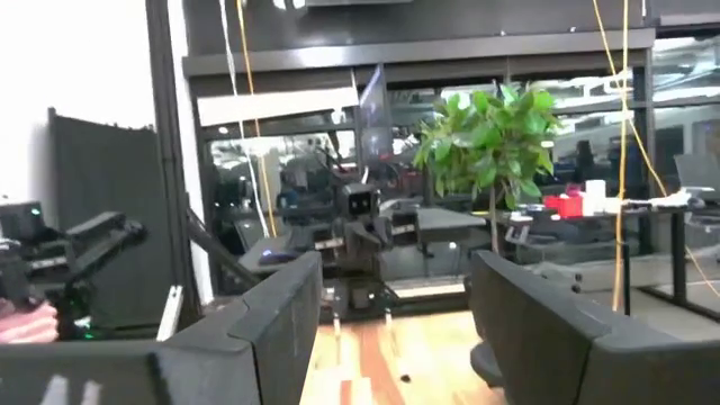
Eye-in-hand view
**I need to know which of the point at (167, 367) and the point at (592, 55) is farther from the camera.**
The point at (592, 55).

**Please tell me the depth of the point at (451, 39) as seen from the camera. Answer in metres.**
About 3.56 metres.

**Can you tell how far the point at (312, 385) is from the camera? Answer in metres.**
About 0.53 metres.

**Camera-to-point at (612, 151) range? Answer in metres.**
About 3.69 metres.

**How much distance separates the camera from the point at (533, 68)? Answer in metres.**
About 3.65 metres.

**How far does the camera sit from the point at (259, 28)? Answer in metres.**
About 3.52 metres.

